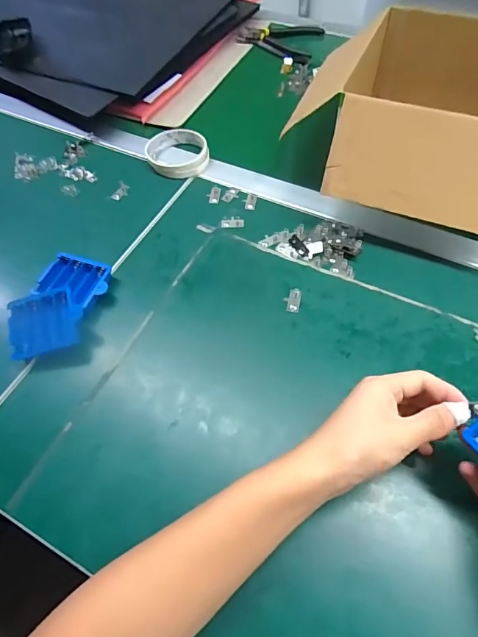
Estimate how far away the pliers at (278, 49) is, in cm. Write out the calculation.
Edge pixels: (237, 36), (311, 56)
Real span across the view ≈ 14.1 cm
Span in pixels = sqrt((311 - 237)^2 + (56 - 36)^2) = 77 px
Focal length ≈ 420 px
Distance = focal length * real span / span in pixels = 420 * 14.1 / 77 = 76.9 cm
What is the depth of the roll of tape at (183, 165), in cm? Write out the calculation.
Edge pixels: (144, 153), (209, 153)
Real span across the view ≈ 9.3 cm
Span in pixels = 209 - 144 = 65 px
Distance = focal length * real span / span in pixels = 420 * 9.3 / 65 = 60.1 cm
